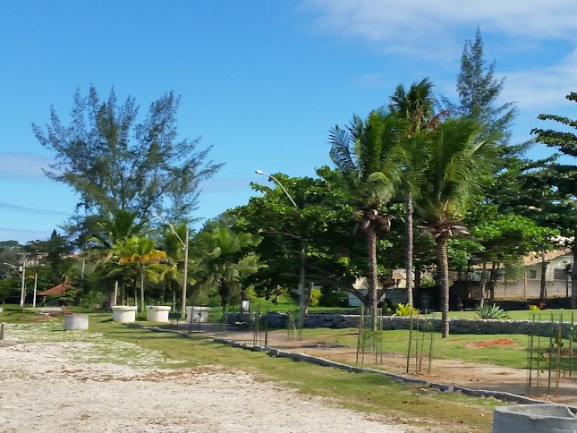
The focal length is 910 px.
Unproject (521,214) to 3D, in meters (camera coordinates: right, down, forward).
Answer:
(12.83, -0.12, 49.32)

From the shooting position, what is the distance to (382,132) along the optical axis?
3017 centimetres

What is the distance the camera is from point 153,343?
3098 cm

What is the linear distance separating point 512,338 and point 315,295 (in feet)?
59.8

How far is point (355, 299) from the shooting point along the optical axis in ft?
162

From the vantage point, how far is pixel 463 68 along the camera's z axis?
5705 centimetres

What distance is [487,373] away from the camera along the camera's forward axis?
18.9 metres

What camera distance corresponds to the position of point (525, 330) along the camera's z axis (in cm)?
2816

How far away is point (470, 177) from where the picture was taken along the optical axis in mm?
28561

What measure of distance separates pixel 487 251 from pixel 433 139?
1263cm

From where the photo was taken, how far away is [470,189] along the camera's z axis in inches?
1131

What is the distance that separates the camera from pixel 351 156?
31.4m

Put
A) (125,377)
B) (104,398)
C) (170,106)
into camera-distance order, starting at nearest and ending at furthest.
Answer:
(104,398), (125,377), (170,106)

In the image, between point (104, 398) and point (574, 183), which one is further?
point (574, 183)

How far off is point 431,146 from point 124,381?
1379cm

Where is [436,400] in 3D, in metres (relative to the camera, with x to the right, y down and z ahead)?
(2.42, 2.99, 14.63)

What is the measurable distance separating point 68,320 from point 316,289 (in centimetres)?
1193

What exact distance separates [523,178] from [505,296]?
6.74 m

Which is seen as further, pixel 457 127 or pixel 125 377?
pixel 457 127

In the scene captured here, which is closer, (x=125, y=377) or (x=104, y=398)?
(x=104, y=398)

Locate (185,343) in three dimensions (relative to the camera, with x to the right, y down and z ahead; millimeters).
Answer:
(-3523, 4384, 31769)

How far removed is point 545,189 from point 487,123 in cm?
510

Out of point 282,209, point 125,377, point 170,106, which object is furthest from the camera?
point 170,106
